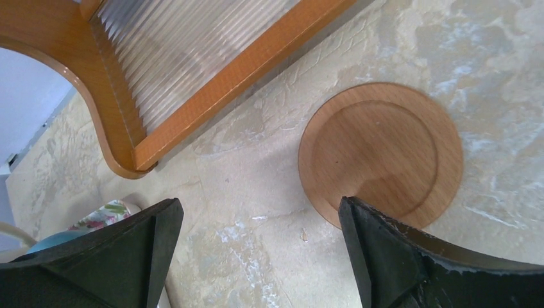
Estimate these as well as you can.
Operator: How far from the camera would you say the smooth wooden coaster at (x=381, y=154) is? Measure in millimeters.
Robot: 155
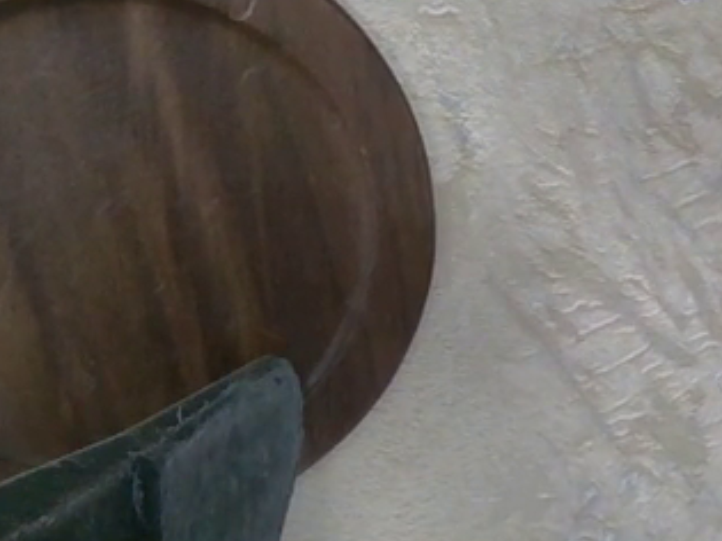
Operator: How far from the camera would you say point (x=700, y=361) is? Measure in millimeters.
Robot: 189
